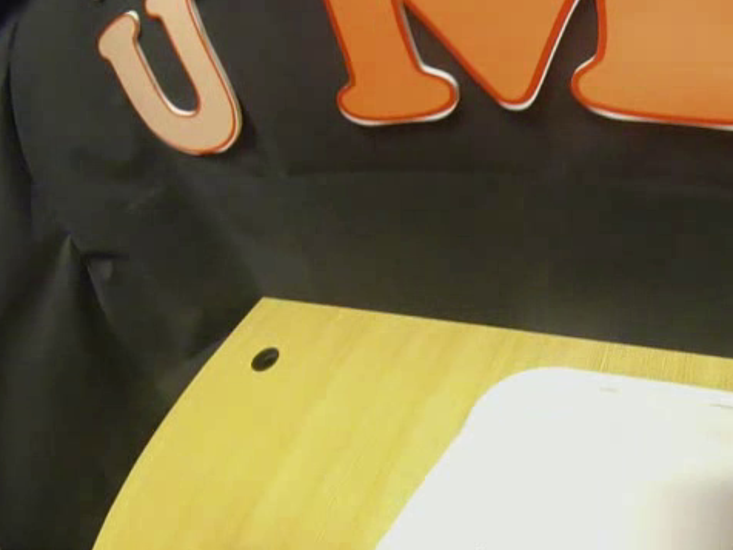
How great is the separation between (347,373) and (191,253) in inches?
15.01

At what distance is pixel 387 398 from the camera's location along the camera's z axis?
0.650 meters

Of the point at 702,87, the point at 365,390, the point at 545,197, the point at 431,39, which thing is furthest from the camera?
the point at 365,390

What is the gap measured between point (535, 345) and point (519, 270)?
0.554 feet

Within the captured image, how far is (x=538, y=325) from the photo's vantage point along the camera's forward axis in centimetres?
59.9

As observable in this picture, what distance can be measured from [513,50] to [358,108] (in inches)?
6.25

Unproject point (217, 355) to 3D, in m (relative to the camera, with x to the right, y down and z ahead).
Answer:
(-0.291, 0.148, 0.900)

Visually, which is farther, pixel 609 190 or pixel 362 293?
pixel 362 293

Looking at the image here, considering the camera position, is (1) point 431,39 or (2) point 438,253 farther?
(2) point 438,253

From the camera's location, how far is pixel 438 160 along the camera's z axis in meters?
0.431

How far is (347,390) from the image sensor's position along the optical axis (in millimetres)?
691

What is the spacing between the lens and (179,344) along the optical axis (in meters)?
0.923

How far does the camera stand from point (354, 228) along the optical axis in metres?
0.602

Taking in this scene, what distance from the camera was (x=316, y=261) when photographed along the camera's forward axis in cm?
73.0

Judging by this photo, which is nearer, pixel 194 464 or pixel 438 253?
pixel 438 253

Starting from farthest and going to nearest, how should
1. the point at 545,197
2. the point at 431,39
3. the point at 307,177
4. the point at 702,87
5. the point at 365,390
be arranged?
1. the point at 365,390
2. the point at 307,177
3. the point at 545,197
4. the point at 431,39
5. the point at 702,87

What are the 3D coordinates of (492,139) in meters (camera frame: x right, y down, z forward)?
(0.090, -0.124, 0.379)

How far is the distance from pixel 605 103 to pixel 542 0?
9.5 cm

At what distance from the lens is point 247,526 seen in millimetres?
574

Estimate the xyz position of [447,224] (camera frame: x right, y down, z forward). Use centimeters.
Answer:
(8.0, -5.8, 50.4)

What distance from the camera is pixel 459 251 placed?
0.540 metres

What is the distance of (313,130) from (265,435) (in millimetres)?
466

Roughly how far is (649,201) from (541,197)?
0.094 m
